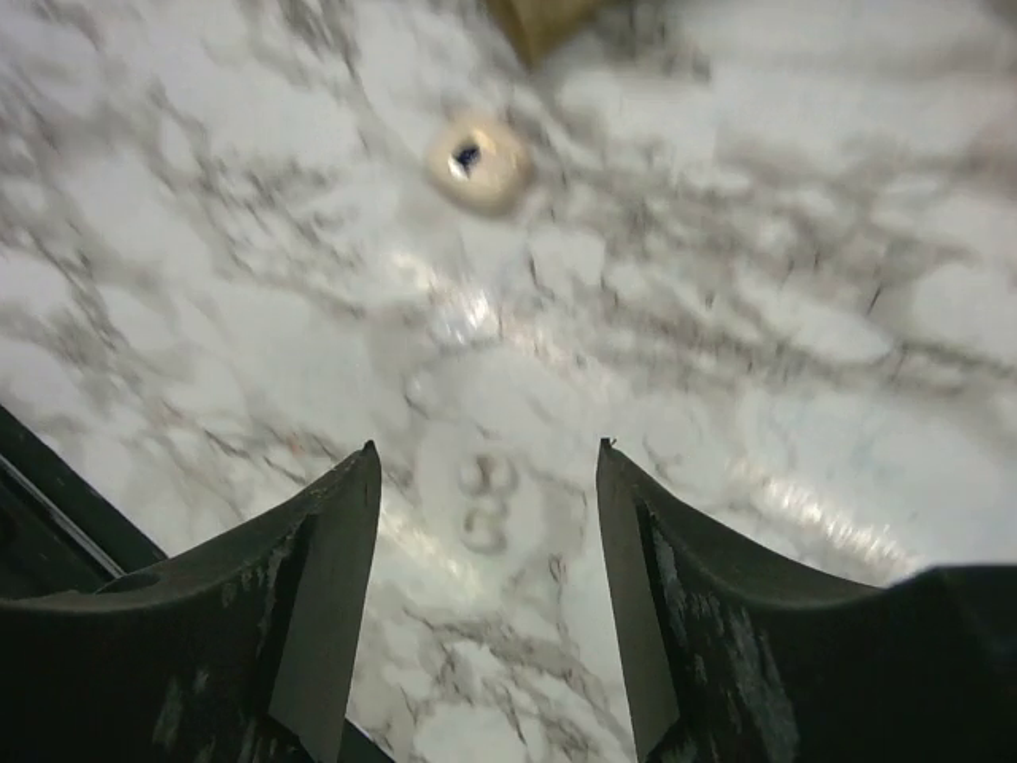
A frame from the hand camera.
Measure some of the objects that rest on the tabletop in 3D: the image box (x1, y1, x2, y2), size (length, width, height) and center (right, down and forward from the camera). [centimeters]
beige round object: [426, 114, 532, 215]; [5.1, 4.4, 2.4]; [-1.3, -11.3, 33.2] cm

